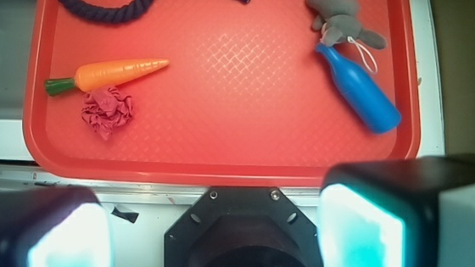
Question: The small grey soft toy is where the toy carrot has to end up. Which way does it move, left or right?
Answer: right

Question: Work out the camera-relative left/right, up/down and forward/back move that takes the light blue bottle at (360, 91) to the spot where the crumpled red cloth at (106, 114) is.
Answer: 24.7 centimetres left, 2.2 centimetres down and 1.7 centimetres back

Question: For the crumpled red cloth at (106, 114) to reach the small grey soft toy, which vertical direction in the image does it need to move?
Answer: up

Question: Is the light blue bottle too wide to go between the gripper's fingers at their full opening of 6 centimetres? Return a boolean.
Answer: false

